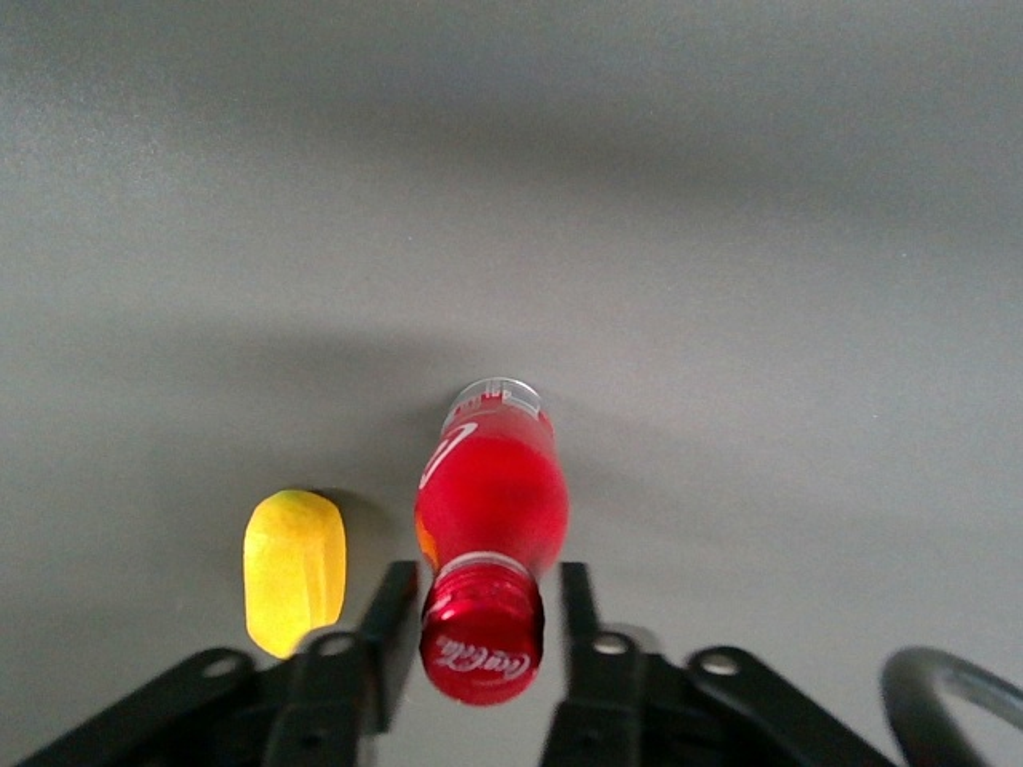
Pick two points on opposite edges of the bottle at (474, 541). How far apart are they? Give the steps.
Physical span ≈ 4.1 cm
Endpoints: (419, 541), (563, 541)
Apparent span = 563 - 419 = 144 px
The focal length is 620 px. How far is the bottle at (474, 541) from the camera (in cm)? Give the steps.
Distance from the camera = focal length · physical span / apparent span = 620 · 4.1 / 144 = 17.7 cm
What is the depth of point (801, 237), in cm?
29.2
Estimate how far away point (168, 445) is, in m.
0.299
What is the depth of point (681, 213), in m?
0.288
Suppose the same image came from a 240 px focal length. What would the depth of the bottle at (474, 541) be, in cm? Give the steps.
Distance from the camera = focal length · physical span / apparent span = 240 · 4.1 / 144 = 6.8 cm
